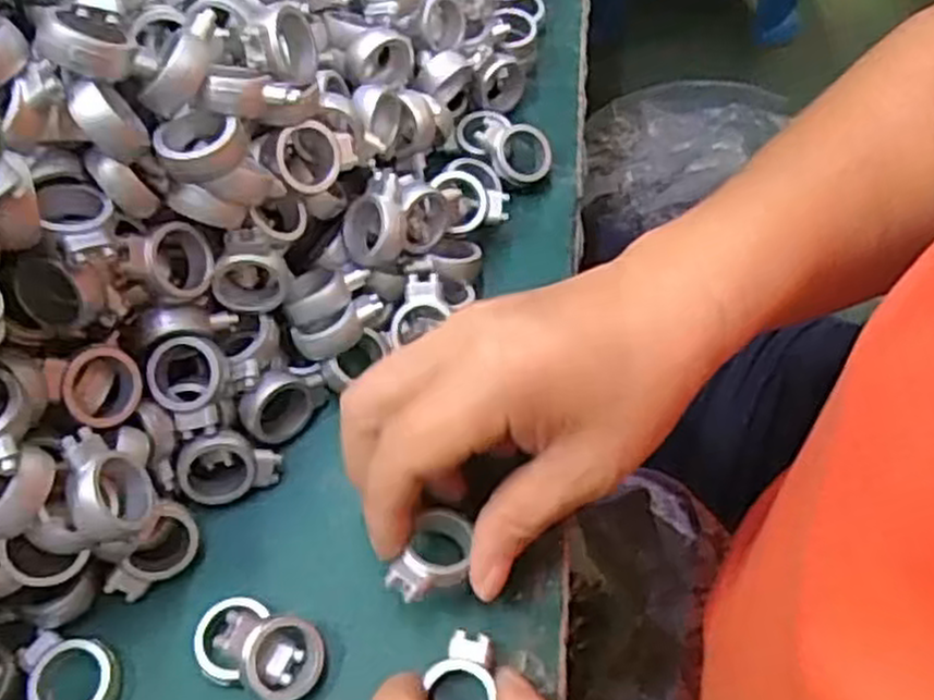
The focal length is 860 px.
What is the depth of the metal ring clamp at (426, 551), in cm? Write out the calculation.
Edges: (428, 509), (428, 596)
True size ~ 2.8 cm
Size in the image = 596 - 509 = 87 px
Depth = focal length * true size / size in the image = 860 * 2.8 / 87 = 27.7 cm
